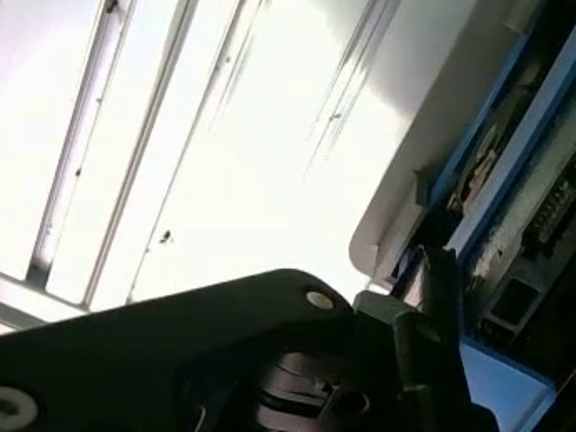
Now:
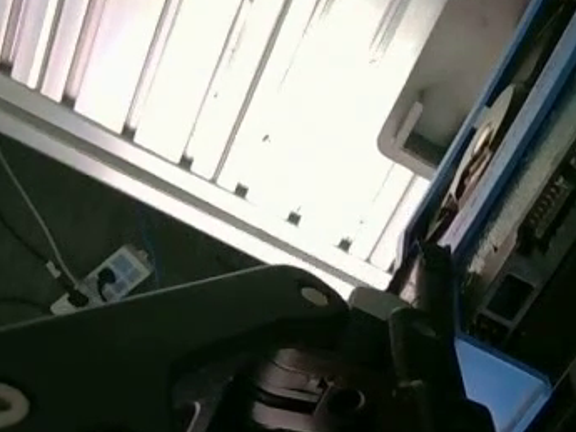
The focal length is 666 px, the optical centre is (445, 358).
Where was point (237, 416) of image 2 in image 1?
on the gripper
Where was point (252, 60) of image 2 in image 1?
[131, 119]
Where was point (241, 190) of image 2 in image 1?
hidden
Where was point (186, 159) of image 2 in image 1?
[39, 271]
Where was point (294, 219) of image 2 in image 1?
hidden
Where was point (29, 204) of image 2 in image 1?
out of view
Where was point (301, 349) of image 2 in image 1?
on the gripper
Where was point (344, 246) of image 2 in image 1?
hidden
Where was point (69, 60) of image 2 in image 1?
out of view
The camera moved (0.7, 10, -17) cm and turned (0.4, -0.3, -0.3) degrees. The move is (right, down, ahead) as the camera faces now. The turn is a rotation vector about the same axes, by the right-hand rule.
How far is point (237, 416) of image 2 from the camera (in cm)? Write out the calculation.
Match in image 1: it moves with the camera, so can't triangulate
Depth ≈ 10.4 cm
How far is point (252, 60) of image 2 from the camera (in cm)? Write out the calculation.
Match in image 1: (131, 119)
Lens distortion: small
Without the rotation = (131, 119) rotated by (-0.4, 0.3, 0.3) degrees = (137, 123)
Shift in x = 137 − 252 = -115 px
Pixels from centre = 137 − 445 = -308 px
Depth = (focal length × move right − pixels from centre × move ahead) / shift = (666 × 0.7 − (-308) × (-17)) / (-115) = (466.2 − 5236) / (-115) = -4769.8 / (-115) = 41.5 cm
